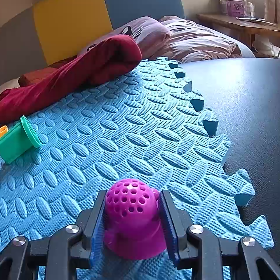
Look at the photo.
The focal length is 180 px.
### So which is further, pixel (193, 199) or pixel (195, 10)?
pixel (195, 10)

### Can you tell how far pixel (260, 240) is from the camera, in m?
about 0.09 m

### How far is pixel (97, 160) from me, looking through this camera, in m?
about 0.17 m

### Is it pixel (112, 262) or pixel (234, 95) that's closer to the camera?
pixel (112, 262)

### I need the actual distance from pixel (97, 160) to pixel (112, 262), not the on-screen one. I need it in m.
about 0.10 m

### Find the depth of pixel (2, 107). I need it in m.
about 0.27 m

